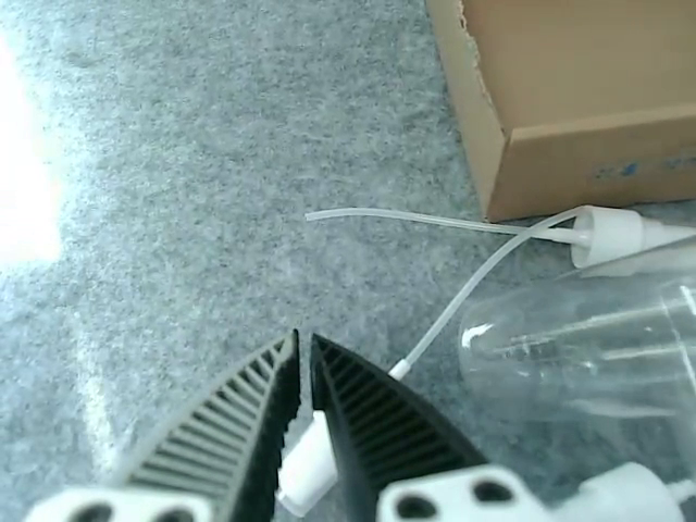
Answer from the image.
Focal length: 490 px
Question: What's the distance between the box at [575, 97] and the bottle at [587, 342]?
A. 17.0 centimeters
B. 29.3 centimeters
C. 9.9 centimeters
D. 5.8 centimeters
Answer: C. 9.9 centimeters

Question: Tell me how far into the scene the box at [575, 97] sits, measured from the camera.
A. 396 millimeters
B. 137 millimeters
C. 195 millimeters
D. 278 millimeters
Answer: C. 195 millimeters

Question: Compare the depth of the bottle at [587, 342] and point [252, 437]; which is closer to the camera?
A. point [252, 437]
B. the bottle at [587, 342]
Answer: A. point [252, 437]

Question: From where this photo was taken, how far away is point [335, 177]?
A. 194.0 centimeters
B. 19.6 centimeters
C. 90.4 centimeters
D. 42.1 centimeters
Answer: B. 19.6 centimeters

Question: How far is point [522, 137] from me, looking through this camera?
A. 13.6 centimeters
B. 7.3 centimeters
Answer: A. 13.6 centimeters

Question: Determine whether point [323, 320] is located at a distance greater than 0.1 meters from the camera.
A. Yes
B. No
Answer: A. Yes

